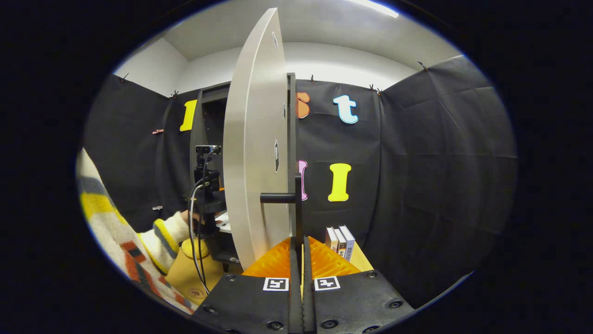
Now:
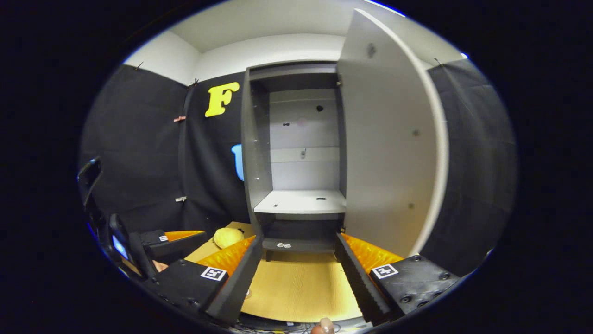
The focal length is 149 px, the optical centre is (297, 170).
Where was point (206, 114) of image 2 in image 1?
[181, 128]
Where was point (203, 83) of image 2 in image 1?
[181, 95]
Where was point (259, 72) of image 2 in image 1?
[211, 93]
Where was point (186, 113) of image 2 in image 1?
[164, 126]
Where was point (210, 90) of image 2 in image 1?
[186, 103]
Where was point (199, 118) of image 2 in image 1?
[175, 132]
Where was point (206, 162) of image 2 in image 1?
[178, 175]
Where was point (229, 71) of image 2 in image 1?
[205, 84]
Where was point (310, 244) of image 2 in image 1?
hidden
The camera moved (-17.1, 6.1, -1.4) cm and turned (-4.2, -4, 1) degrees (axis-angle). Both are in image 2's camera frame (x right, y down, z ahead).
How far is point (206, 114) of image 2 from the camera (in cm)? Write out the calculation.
Same point in image 1: (181, 128)
Lens distortion: too large to triangulate
Depth by eye ≈ 92.0 cm
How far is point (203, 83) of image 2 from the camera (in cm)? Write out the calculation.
Same point in image 1: (181, 95)
Lens distortion: too large to triangulate
Depth by eye ≈ 89.6 cm
